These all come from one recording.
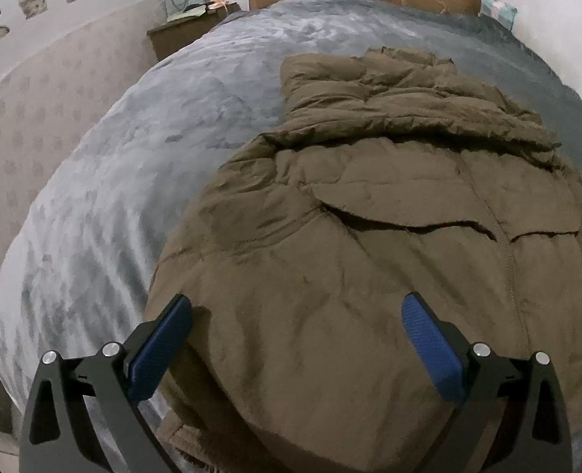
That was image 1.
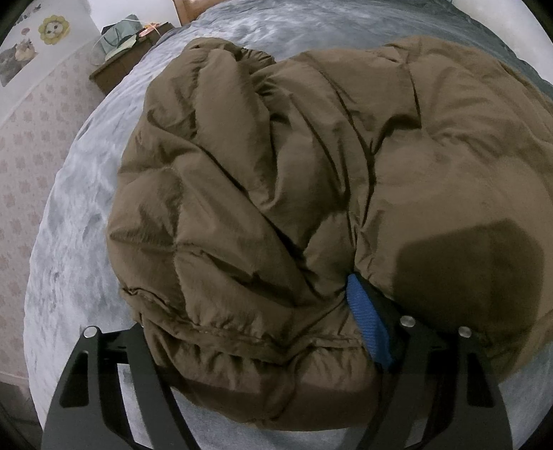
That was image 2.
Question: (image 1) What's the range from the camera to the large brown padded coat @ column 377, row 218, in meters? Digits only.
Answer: 0.169

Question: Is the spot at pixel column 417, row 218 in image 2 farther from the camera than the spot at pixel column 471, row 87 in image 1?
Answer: No.

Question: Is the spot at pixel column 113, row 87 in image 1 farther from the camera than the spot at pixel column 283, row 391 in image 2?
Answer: Yes.

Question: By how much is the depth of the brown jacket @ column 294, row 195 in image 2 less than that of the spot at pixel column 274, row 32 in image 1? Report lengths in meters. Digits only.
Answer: 0.620

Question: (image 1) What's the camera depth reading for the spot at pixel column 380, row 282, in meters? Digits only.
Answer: 0.145

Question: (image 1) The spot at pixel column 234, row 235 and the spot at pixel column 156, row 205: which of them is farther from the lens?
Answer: spot at pixel column 156, row 205

